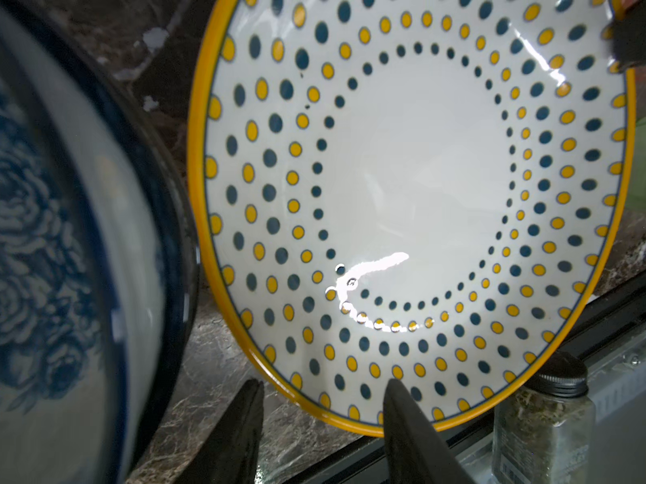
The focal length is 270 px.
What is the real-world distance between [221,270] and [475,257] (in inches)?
5.51

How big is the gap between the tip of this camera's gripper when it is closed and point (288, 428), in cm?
9.1

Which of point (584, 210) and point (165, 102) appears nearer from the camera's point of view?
point (165, 102)

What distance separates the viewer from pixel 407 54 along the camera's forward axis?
122 millimetres

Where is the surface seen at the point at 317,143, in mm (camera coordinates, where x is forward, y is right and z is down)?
(118, -3, -40)

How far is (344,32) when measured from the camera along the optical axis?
0.359 ft

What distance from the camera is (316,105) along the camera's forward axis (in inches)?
4.48

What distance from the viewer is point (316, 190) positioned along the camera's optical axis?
0.123 meters

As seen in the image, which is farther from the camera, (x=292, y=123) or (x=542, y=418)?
(x=542, y=418)

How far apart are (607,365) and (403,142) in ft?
0.953

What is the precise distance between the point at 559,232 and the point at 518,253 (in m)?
0.022

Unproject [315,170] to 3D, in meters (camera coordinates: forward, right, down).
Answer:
(0.121, -0.004, -0.030)

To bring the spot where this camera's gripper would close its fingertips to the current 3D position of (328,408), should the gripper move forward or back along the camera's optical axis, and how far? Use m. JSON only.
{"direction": "forward", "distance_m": 0.019}

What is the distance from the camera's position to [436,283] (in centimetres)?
15.3

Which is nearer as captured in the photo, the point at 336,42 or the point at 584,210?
the point at 336,42

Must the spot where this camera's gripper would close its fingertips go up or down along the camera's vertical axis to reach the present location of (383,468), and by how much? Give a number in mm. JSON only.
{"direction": "down", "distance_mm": 99}

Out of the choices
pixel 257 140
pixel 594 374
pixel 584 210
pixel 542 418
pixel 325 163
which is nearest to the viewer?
pixel 257 140

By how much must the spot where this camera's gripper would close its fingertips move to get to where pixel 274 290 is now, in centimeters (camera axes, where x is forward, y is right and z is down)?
(1.6, -1.9, -3.3)

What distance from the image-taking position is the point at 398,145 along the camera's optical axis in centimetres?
13.2

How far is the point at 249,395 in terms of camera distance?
0.083 meters

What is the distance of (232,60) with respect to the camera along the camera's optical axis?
0.276ft

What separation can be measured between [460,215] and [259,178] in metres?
0.111

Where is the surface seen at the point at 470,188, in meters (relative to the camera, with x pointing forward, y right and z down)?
(0.149, 0.081, -0.028)

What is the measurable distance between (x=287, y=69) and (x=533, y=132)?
0.443 feet

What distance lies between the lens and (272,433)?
0.162m

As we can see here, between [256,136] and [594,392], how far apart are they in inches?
14.04

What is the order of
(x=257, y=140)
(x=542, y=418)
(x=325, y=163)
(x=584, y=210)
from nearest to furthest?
(x=257, y=140) → (x=325, y=163) → (x=584, y=210) → (x=542, y=418)
